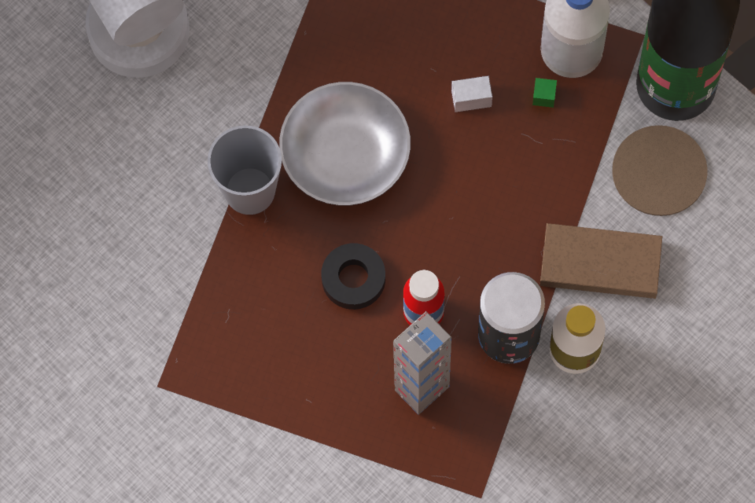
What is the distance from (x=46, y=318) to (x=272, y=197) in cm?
27.4

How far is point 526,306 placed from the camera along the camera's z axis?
112.51 inches

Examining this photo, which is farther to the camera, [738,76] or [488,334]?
[738,76]

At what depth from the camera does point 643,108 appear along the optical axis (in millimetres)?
3053

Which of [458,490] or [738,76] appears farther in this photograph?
[738,76]

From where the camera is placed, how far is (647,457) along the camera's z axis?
2933mm

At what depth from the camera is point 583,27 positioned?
9.679 ft

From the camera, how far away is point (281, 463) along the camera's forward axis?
2.937m

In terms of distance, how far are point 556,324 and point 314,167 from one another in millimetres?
334

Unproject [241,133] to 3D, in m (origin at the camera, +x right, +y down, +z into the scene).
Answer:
(-0.144, -0.125, 2.956)

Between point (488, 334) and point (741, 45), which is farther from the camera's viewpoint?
point (741, 45)

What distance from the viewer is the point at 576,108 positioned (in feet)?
10.018

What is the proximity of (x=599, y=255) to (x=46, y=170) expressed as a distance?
606 mm

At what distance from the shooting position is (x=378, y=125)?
3041 millimetres

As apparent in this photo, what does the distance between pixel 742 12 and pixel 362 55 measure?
34.29 inches

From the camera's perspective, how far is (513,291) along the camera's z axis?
112.71 inches

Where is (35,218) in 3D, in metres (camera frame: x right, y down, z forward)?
(-0.369, -0.035, 3.024)
